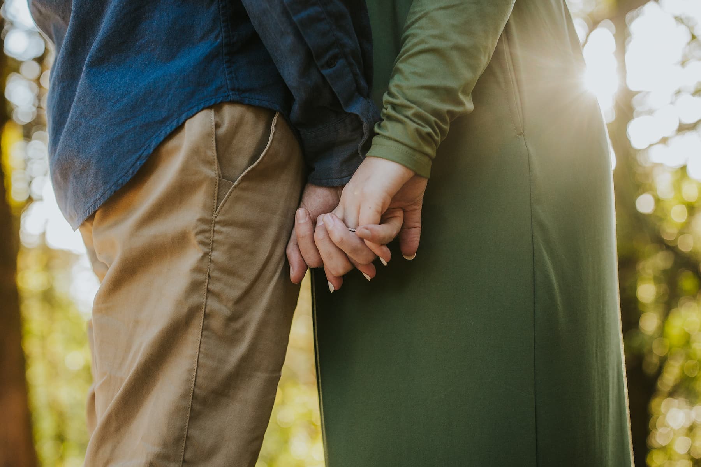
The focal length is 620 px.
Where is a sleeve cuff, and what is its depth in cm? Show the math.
Pixel: (401, 155)
Opposite edges: (372, 143), (430, 168)
Apparent span = sqrt((430 - 372)^2 + (168 - 143)^2) = 63 px
Actual span: about 7.8 cm
Distance = focal length * actual span / apparent span = 620 * 7.8 / 63 = 76.8 cm
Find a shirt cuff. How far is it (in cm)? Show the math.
Pixel: (333, 151)
Opposite edges: (315, 184), (355, 114)
Apparent span = sqrt((355 - 315)^2 + (184 - 114)^2) = 81 px
Actual span: about 10.6 cm
Distance = focal length * actual span / apparent span = 620 * 10.6 / 81 = 81.1 cm
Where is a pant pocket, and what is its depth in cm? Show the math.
Pixel: (238, 143)
Opposite edges: (217, 211), (249, 106)
Apparent span = sqrt((249 - 217)^2 + (211 - 106)^2) = 110 px
Actual span: about 13.5 cm
Distance = focal length * actual span / apparent span = 620 * 13.5 / 110 = 76.1 cm
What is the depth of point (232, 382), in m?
0.742
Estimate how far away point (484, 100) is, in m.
0.854
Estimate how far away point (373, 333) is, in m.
0.889
